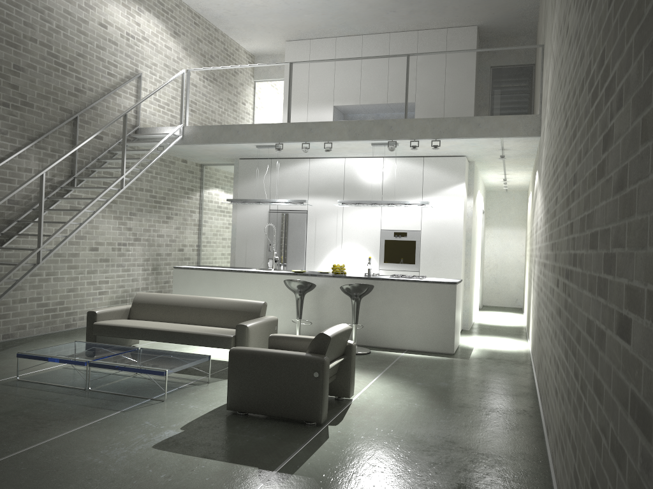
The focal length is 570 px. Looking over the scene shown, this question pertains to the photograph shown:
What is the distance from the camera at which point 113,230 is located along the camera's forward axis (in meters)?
9.24

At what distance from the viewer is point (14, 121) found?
24.1 ft

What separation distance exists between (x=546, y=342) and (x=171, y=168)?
7.91 meters

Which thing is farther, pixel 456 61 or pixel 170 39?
pixel 456 61

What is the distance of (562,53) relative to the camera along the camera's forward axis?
4253 mm

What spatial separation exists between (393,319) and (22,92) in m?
5.81

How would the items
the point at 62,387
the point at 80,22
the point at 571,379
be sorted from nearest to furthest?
the point at 571,379
the point at 62,387
the point at 80,22

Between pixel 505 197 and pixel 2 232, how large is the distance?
38.0ft

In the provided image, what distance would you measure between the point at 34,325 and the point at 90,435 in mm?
4467

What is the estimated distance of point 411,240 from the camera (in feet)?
31.8

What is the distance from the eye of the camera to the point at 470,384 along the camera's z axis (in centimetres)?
596

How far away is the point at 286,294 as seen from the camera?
8.35m

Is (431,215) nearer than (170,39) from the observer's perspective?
Yes

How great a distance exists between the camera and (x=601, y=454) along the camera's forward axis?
187 cm

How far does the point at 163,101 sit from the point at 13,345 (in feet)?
17.1

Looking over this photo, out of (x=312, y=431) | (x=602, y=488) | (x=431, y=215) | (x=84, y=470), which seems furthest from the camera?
(x=431, y=215)

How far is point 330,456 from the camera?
377 cm

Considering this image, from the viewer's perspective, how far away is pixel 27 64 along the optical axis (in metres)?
7.50

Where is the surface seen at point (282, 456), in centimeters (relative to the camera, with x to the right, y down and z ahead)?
(-29, 140, 372)

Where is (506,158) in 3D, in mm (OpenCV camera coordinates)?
(3061, -1457, 9608)

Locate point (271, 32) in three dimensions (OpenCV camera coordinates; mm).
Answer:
(-1198, -4620, 12285)

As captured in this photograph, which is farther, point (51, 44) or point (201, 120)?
point (201, 120)

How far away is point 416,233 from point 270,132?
2.99 m
